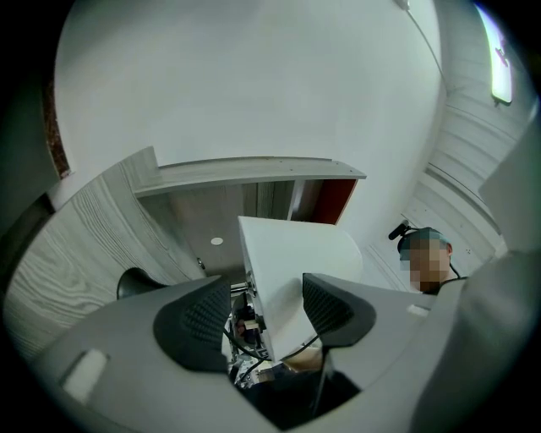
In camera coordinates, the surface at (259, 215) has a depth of 18.4 inches.
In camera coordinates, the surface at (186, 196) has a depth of 13.4 inches.
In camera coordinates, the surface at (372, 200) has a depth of 28.2 inches.
